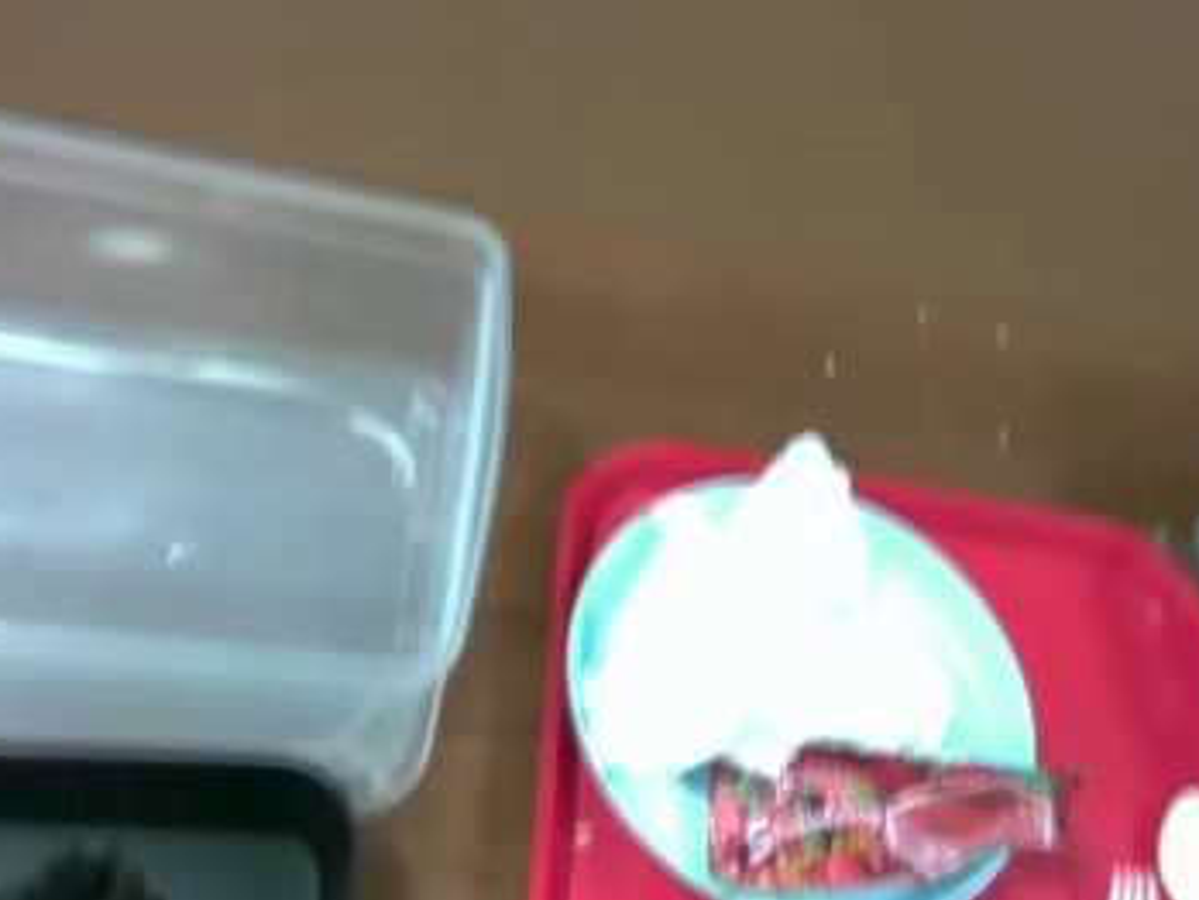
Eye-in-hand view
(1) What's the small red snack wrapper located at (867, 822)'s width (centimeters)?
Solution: 4.3cm
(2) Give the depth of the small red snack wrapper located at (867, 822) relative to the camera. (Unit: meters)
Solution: 0.391m
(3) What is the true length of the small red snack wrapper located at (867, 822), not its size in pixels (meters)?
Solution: 0.125m
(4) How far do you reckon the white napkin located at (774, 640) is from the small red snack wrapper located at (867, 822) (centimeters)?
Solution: 8.3cm
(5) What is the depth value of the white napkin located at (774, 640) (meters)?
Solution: 0.444m
